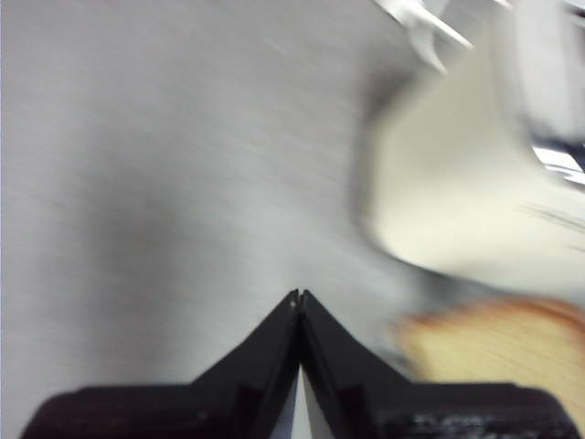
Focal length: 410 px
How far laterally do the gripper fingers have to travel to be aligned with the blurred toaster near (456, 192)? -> Best guess: 10 cm right.
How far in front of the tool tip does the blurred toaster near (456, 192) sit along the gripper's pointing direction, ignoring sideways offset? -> That'd be 15 cm.
